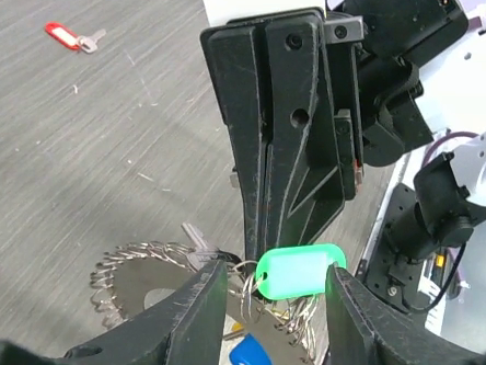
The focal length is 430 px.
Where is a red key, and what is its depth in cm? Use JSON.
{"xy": [55, 29], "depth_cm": 52.2}
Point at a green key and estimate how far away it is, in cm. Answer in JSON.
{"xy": [288, 272], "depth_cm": 18.5}
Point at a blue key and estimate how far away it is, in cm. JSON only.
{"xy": [250, 357], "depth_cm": 21.9}
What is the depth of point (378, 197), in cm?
61.4
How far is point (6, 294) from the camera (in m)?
0.362
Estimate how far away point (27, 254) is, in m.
0.385
